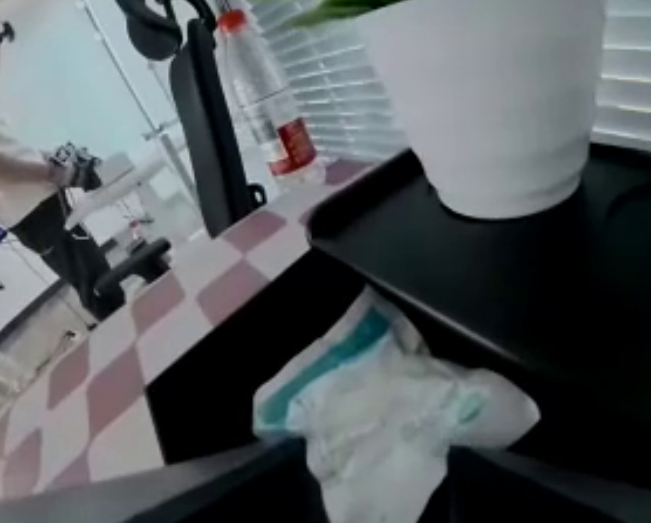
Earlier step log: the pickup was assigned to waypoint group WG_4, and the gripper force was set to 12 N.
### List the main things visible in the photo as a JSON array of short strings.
["potted plant", "clear plastic bottle", "crumpled white and teal item", "black tray", "checkered surface", "black chair", "window blinds", "person", "gripper jaws"]

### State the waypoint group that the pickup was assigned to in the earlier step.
WG_4

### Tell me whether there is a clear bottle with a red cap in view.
Yes, a clear bottle with a red cap is in view.

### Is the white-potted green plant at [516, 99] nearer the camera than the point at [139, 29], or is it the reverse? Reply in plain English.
The white-potted green plant at [516, 99] sits closer.

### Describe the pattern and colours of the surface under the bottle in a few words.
Pink and white checkered

